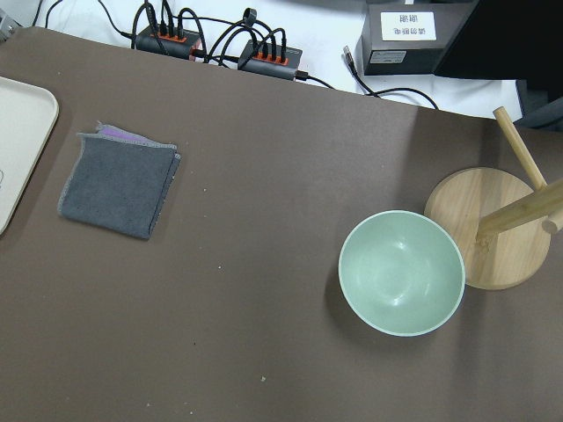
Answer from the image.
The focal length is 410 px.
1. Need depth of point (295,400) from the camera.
0.456m
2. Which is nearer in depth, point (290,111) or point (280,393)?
point (280,393)
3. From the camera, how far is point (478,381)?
0.456m
